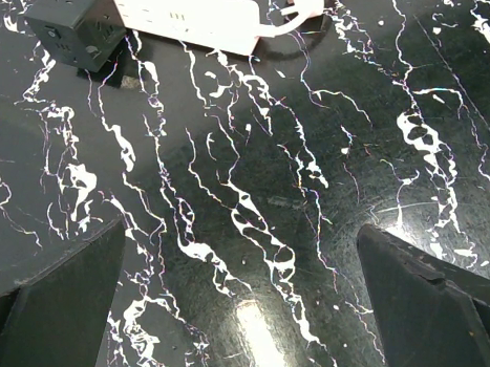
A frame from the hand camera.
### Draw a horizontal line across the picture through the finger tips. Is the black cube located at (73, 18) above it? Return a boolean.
true

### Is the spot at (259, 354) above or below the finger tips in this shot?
below

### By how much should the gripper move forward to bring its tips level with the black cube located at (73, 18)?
264 millimetres

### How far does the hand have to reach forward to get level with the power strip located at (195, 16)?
277 millimetres

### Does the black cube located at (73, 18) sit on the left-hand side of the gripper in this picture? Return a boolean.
true

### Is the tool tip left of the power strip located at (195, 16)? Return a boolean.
false

